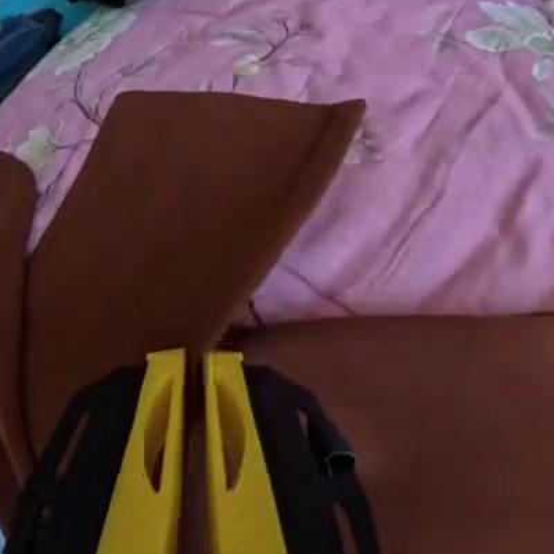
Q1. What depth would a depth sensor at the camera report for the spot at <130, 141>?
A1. 0.275 metres

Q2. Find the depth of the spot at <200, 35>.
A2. 0.335 metres

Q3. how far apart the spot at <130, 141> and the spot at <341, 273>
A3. 0.184 metres

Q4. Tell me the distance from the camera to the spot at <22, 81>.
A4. 0.422 metres

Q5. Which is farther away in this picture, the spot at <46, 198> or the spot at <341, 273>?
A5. the spot at <46, 198>

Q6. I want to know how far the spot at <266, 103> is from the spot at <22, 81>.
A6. 0.395 metres

